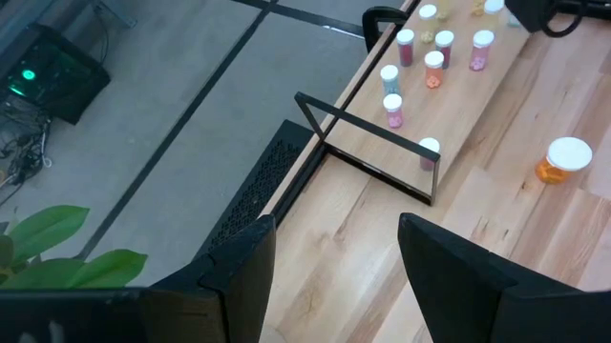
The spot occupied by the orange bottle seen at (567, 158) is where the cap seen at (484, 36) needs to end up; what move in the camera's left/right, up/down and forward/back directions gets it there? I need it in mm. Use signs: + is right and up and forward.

[+74, -179, -55]

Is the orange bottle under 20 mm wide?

no

